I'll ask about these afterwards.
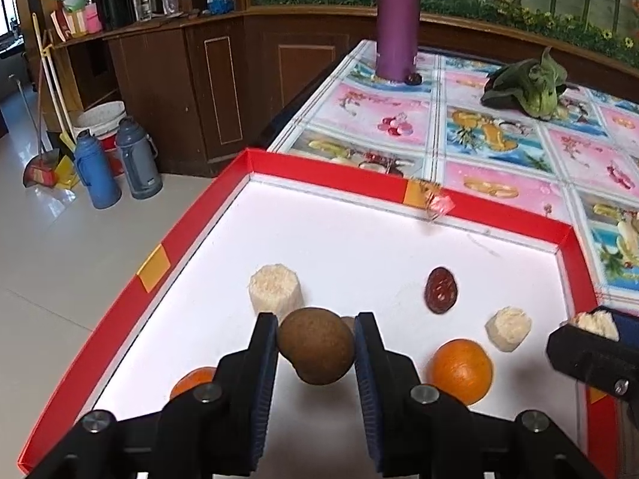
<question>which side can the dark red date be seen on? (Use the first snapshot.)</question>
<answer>right</answer>
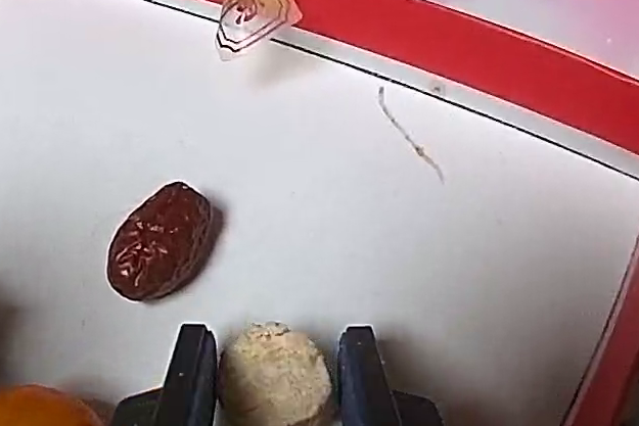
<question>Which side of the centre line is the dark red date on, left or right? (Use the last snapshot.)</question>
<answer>left</answer>
